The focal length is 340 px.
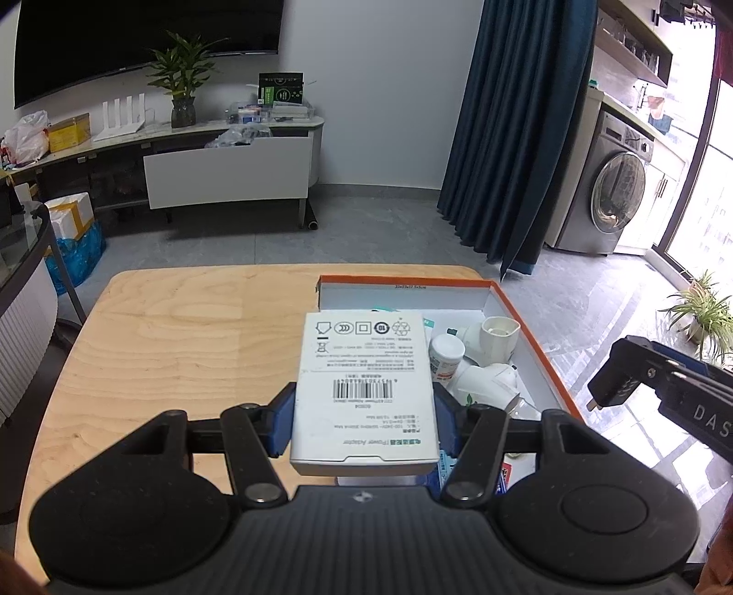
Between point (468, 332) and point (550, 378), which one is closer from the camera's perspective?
point (550, 378)

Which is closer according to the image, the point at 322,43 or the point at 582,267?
the point at 322,43

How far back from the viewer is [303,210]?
134.8 centimetres

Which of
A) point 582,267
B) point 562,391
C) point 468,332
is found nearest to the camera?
point 562,391

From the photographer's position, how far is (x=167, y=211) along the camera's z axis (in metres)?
1.330

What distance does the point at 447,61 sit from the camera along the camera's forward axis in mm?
1300

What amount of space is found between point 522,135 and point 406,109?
65.5 cm

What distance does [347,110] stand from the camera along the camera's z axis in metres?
1.417

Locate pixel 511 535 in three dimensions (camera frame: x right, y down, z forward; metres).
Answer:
(0.025, 0.038, 0.045)

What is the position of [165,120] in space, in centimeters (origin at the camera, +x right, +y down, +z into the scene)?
(-91.4, -88.5, 117.9)

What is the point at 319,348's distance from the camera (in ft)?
0.486

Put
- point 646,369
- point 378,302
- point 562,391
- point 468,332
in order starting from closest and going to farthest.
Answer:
1. point 646,369
2. point 562,391
3. point 468,332
4. point 378,302

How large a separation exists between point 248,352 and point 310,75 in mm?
1446

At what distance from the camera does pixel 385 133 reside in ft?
5.053

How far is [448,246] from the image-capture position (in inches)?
57.57

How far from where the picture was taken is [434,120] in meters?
1.523

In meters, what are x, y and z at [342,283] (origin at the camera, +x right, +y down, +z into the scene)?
(-0.027, -0.035, 0.398)

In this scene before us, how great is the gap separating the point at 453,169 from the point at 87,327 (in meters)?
1.613

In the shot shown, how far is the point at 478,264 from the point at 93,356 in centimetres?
135.9

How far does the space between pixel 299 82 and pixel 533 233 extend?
1149 mm

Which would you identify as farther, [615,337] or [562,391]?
[615,337]

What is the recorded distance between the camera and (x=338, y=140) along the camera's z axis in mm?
1520

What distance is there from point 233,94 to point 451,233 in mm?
1226
